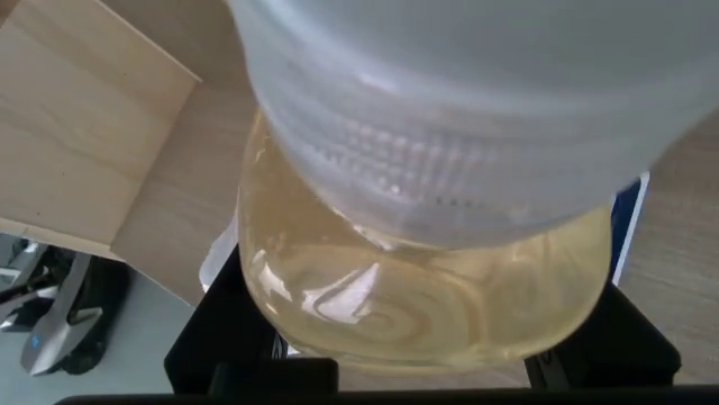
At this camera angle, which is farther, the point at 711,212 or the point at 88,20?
the point at 88,20

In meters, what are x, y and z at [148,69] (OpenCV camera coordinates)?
(-0.346, -0.217, 0.597)

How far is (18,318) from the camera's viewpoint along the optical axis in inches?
63.61

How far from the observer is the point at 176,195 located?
1.893ft

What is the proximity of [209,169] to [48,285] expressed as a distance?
1.611 metres

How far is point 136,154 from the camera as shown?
2.014ft

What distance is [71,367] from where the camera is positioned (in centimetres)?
154.5

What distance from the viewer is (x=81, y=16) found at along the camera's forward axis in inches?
20.14

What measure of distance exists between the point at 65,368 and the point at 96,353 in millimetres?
110

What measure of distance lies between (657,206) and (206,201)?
0.526 m

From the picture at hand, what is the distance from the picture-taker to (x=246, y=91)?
0.593m

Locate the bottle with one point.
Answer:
(416, 280)

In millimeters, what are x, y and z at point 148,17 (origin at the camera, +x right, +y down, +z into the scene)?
(-326, -285, 562)

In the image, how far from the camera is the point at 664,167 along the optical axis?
0.297 meters

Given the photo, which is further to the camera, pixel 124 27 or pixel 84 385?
pixel 84 385

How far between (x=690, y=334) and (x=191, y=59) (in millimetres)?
729

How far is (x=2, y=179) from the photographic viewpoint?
0.486m

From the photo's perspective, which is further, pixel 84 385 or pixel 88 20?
pixel 84 385
